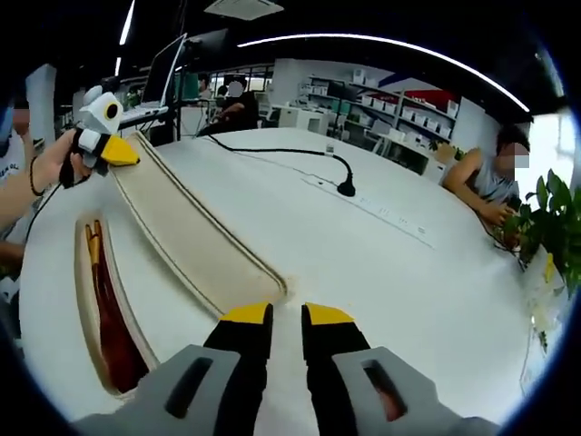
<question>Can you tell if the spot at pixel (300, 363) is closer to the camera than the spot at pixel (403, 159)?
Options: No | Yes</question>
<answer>Yes</answer>
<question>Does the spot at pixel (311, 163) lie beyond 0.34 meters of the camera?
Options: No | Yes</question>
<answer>Yes</answer>
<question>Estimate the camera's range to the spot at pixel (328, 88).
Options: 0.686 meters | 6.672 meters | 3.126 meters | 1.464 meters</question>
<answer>3.126 meters</answer>
